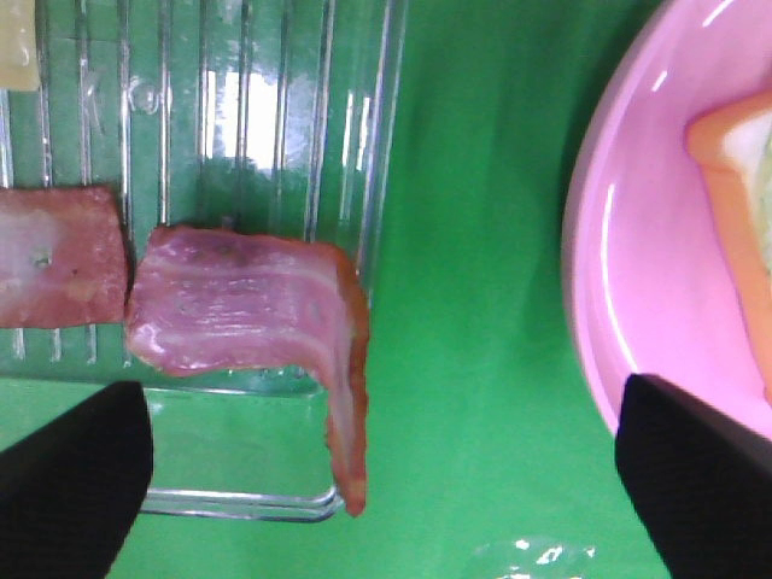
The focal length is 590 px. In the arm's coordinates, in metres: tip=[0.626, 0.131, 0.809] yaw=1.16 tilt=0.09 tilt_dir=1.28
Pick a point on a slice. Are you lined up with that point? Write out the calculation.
Slice: at (63, 252)
Spot straight below the gripper: (358, 279)
Gap right in the image ≈ -0.088 m
Gap up in the image ≈ 0.011 m
Image right, in the arm's axes = (cos(yaw), sin(yaw)) = (cos(1.16), sin(1.16)) = (0.399, 0.917)
Image up, in the arm's axes = (-sin(yaw), cos(yaw)) = (-0.917, 0.399)
Move = gap right · image right + gap up · image up = -0.088 · (0.399, 0.917) + 0.011 · (-0.917, 0.399) = (-0.045, -0.076) m
New position = tip + move = (0.626, 0.131) + (-0.045, -0.076) = (0.581, 0.055) m
Length of the move = √((-0.045)² + (-0.076)²) = 0.088 m
Lined up (within 0.02 m)? 0.088 ≥ 0.02, so no
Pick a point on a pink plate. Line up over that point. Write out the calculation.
Pink plate: at (653, 306)
Spot straight below the gripper: (358, 279)
Gap right in the image ≈ 0.095 m
Gap up in the image ≈ -0.008 m
Image right, in the arm's axes = (cos(yaw), sin(yaw)) = (cos(1.16), sin(1.16)) = (0.399, 0.917)
Image up, in the arm's axes = (-sin(yaw), cos(yaw)) = (-0.917, 0.399)
Move = gap right · image right + gap up · image up = 0.095 · (0.399, 0.917) + (-0.008) · (-0.917, 0.399) = (0.045, 0.084) m
New position = tip + move = (0.626, 0.131) + (0.045, 0.084) = (0.671, 0.215) m
Length of the move = √(0.045² + 0.084²) = 0.095 m
Lined up before moving (within 0.02 m)? 0.095 ≥ 0.02, so no
